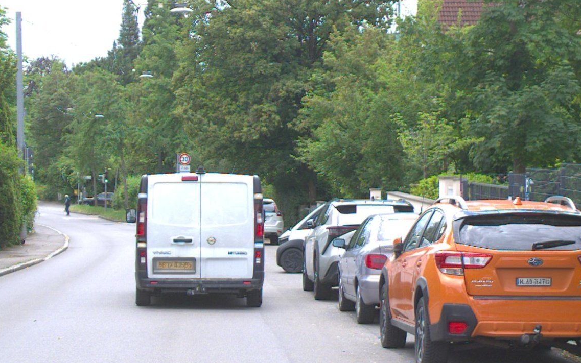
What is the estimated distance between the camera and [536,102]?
39340mm

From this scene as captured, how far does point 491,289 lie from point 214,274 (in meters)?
9.35

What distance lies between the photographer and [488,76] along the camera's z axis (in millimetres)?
42101

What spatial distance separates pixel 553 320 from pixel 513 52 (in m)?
26.7

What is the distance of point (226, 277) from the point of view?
24.2 metres

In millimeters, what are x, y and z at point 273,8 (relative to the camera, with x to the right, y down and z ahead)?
(-717, -7096, 72694)

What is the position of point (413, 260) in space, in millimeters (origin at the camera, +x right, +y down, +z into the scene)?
(1234, 785, 17584)

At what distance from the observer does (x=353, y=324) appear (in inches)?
860

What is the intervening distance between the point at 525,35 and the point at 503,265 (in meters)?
26.5

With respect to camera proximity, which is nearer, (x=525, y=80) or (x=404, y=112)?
(x=525, y=80)

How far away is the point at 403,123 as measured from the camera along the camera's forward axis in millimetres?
57703

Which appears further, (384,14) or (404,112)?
(384,14)

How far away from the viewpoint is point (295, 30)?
72.9m

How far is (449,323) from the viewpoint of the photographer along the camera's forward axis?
15.4m

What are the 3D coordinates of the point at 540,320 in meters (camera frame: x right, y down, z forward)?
(2.15, 1.19, 15.15)

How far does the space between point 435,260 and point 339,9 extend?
58543mm

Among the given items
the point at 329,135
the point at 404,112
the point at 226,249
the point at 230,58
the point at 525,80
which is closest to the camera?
the point at 226,249

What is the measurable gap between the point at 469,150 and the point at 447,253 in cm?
3480

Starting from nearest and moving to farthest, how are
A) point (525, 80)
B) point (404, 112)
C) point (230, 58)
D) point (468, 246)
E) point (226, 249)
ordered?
1. point (468, 246)
2. point (226, 249)
3. point (525, 80)
4. point (404, 112)
5. point (230, 58)

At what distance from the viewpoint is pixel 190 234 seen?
24.2 m

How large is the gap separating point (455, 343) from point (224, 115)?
64.0 metres

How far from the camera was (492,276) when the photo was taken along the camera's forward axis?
15244mm

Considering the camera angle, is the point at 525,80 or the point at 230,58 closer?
the point at 525,80
